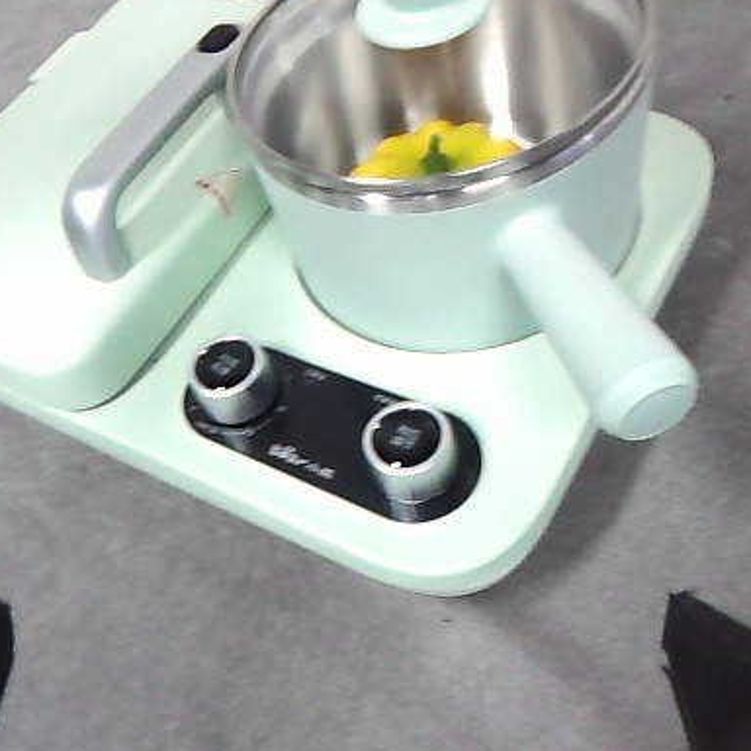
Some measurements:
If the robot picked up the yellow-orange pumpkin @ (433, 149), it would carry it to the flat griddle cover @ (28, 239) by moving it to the left in the frame.
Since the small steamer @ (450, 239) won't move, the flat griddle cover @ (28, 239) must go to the right in the image to meet it.
